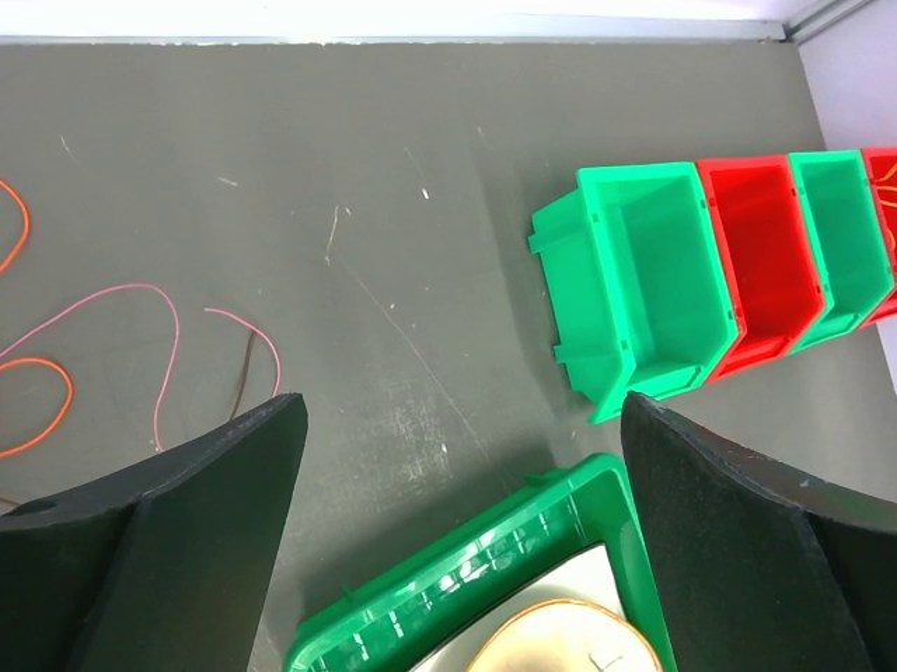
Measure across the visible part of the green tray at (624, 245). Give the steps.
Real size ≈ 13.2 cm
Opposite edges: (552, 305), (721, 262)
Size in pixels = sqrt((721 - 552)^2 + (305 - 262)^2) = 174 px
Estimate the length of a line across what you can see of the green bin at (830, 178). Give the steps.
Real size ≈ 18.0 cm
Opposite edges: (840, 152), (843, 333)
Size in pixels = sqrt((843 - 840)^2 + (333 - 152)^2) = 181 px
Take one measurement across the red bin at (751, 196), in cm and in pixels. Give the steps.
Real size ≈ 18.0 cm
Opposite edges: (757, 158), (767, 361)
Size in pixels = sqrt((767 - 757)^2 + (361 - 158)^2) = 203 px
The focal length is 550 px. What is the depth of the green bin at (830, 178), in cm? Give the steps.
Depth = focal length * real size / size in pixels = 550 * 18.0 / 181 = 54.7 cm
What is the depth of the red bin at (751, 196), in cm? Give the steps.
Depth = focal length * real size / size in pixels = 550 * 18.0 / 203 = 48.8 cm
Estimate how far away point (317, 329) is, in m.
0.36
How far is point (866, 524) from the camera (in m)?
0.06
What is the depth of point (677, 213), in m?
0.44
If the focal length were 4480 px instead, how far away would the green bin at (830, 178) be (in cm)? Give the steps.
Depth = focal length * real size / size in pixels = 4480 * 18.0 / 181 = 445.5 cm
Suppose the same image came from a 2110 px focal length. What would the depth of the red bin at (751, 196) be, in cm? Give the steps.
Depth = focal length * real size / size in pixels = 2110 * 18.0 / 203 = 187.1 cm
